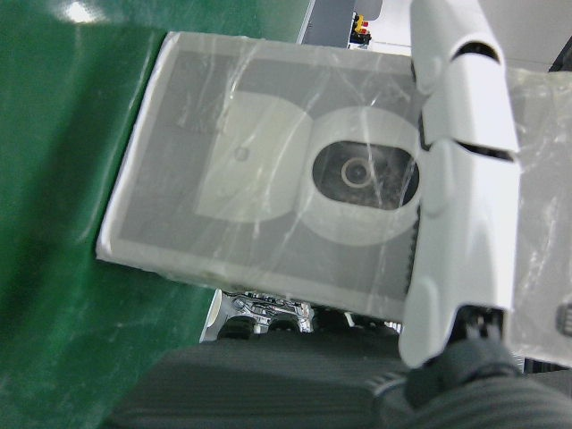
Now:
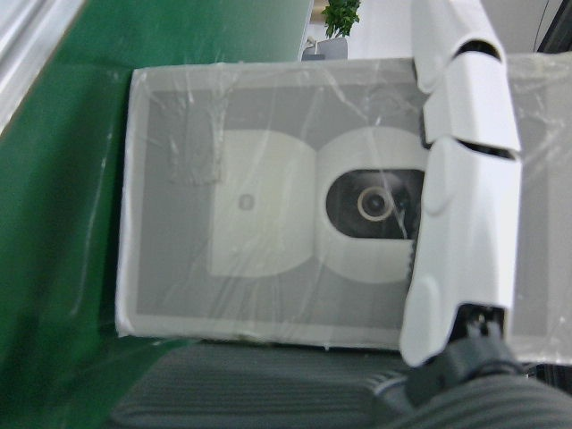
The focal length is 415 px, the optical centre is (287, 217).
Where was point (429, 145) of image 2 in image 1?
moved
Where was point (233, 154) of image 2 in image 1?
moved
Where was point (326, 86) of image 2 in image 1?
moved
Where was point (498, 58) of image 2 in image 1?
moved
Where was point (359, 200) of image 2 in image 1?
moved
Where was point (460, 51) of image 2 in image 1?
moved
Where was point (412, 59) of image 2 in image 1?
moved
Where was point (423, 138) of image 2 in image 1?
moved
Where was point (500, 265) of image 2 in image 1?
moved
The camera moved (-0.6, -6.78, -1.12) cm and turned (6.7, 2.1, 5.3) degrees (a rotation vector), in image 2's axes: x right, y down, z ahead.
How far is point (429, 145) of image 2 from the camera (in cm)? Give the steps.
In image 1: it moved, so can't triangulate
Depth by eye: about 13.0 cm
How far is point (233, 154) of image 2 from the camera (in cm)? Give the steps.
In image 1: it moved, so can't triangulate
Depth by eye: about 18.2 cm
